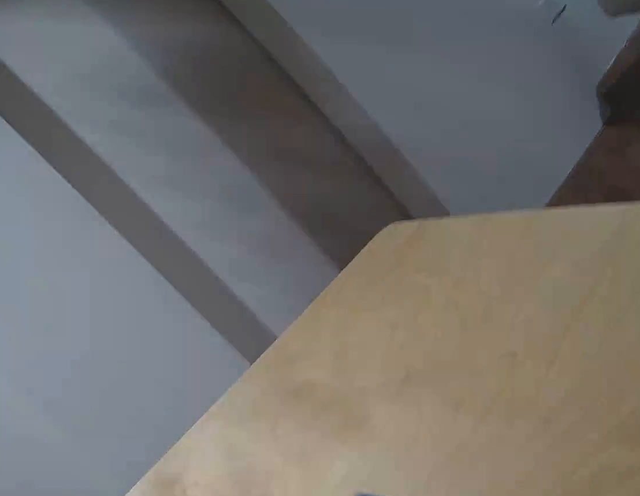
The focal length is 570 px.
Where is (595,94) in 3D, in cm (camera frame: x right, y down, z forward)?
(107.8, -60.2, 237.6)

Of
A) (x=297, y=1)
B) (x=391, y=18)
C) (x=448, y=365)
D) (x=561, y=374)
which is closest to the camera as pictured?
(x=561, y=374)

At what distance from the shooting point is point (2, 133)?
4.434 ft

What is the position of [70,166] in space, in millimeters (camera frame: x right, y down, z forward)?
(-723, -264, 1603)

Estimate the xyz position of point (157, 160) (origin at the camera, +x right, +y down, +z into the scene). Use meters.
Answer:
(-0.483, -0.285, 1.733)

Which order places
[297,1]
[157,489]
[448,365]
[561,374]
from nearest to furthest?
[561,374] < [448,365] < [157,489] < [297,1]

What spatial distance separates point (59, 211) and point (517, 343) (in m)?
1.330

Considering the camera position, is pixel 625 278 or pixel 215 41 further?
pixel 215 41

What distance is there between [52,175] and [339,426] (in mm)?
1283

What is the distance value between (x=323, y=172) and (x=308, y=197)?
0.333 ft

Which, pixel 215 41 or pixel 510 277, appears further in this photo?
pixel 215 41

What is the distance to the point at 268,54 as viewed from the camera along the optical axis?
6.365 feet

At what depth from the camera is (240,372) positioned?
160.2cm

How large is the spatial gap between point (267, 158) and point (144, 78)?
46.7cm

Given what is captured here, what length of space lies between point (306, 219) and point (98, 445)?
0.992 meters

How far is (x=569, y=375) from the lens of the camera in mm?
289

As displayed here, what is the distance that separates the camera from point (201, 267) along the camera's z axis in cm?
175.3

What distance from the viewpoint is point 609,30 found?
2.490m

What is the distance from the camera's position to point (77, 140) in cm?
162.3

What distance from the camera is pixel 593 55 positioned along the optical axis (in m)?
2.408

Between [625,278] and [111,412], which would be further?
[111,412]

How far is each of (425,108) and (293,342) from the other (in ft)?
5.095

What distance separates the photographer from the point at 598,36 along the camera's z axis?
8.015 feet
